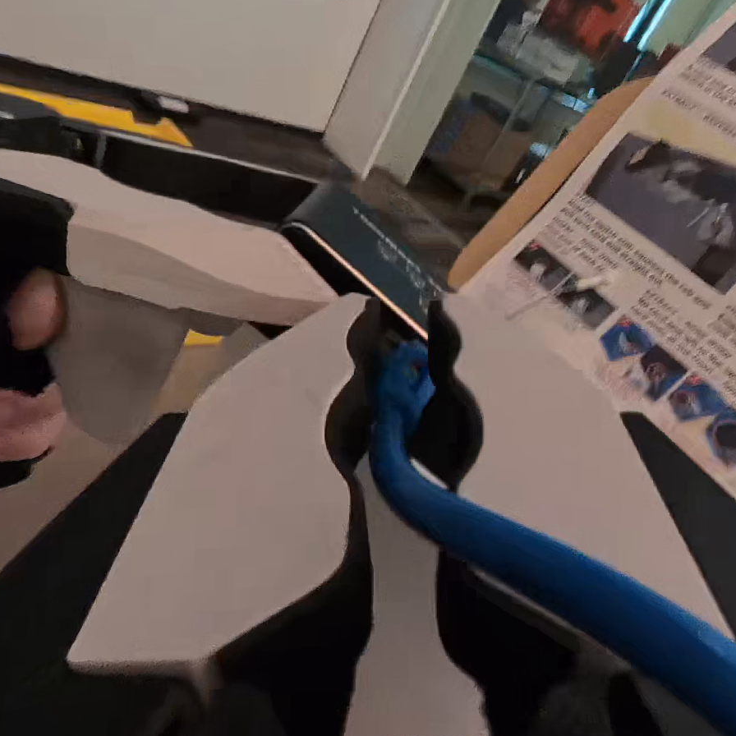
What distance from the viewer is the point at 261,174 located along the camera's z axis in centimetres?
20.3

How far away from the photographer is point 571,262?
0.450 meters

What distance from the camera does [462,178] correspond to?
12.603 ft

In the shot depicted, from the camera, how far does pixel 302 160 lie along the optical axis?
335.4 cm

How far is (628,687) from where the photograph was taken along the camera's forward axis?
62 millimetres

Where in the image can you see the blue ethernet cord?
(692, 652)

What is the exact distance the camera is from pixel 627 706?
0.203 feet

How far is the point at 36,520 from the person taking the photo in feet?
1.216
